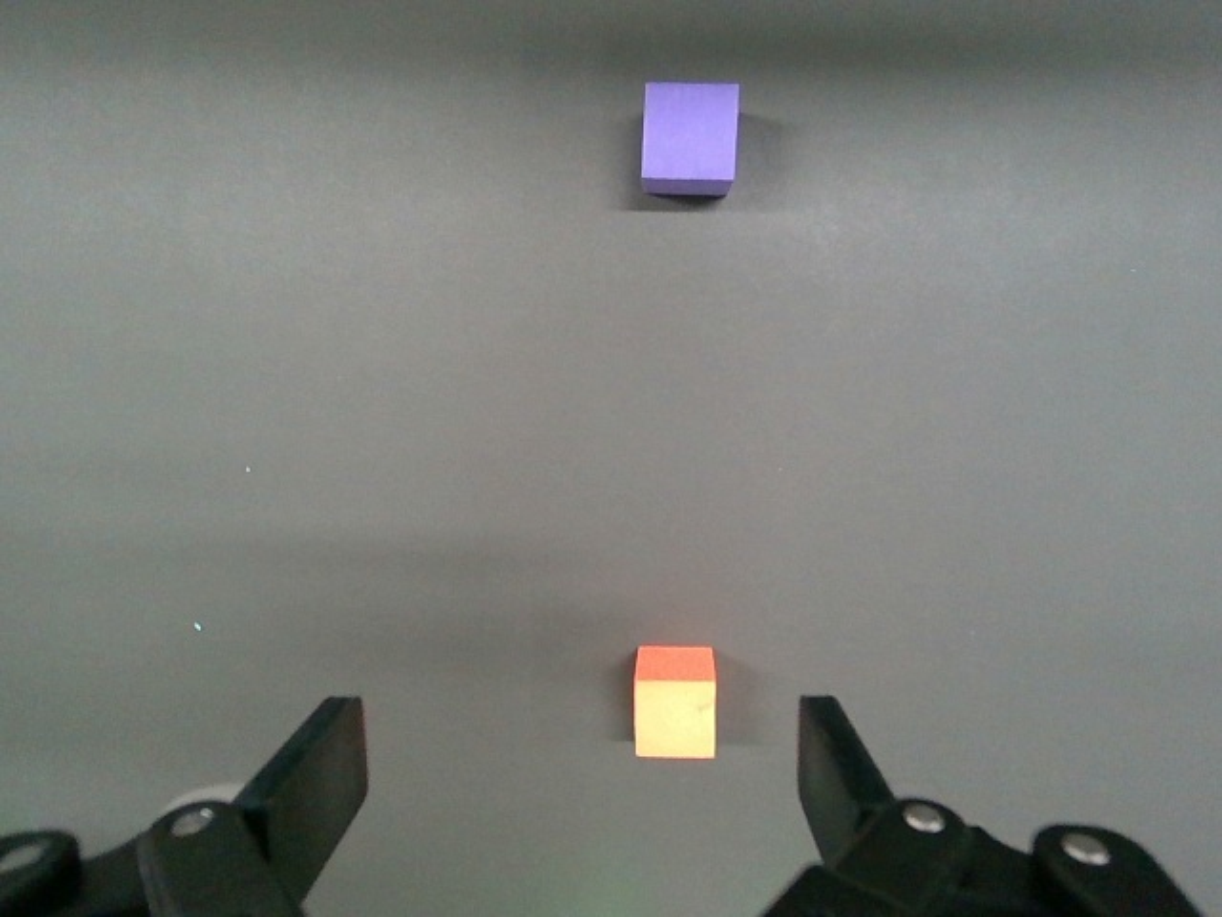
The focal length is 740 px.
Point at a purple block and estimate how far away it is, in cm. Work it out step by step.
Position in the image: (690, 144)
Endpoints: (644, 138), (736, 140)
Apparent size = √((736 − 644)² + (140 − 138)²) = 92 px
Real size ≈ 5.9 cm
Depth = focal length × real size / apparent size = 740 × 5.9 / 92 = 47.5 cm
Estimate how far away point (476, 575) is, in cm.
60.3
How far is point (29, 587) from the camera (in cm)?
63.5
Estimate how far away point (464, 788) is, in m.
0.635
